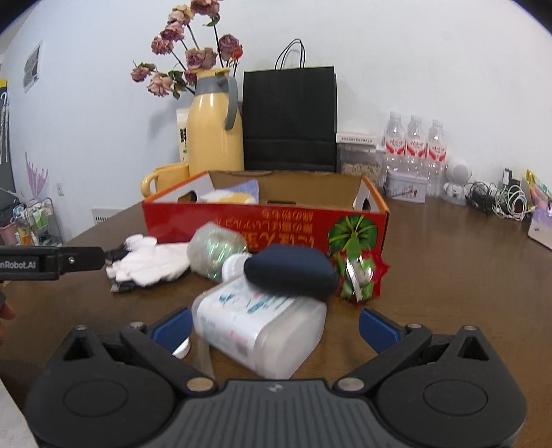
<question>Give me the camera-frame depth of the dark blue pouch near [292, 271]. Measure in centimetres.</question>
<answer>17.7 centimetres</answer>
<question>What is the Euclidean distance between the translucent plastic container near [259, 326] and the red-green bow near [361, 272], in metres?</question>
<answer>0.123 metres</answer>
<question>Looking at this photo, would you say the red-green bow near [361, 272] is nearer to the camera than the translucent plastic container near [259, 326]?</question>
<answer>Nope</answer>
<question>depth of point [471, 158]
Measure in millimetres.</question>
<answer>569 millimetres</answer>
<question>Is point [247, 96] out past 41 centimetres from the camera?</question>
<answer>Yep</answer>
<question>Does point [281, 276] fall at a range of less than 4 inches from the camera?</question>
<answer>Nope</answer>
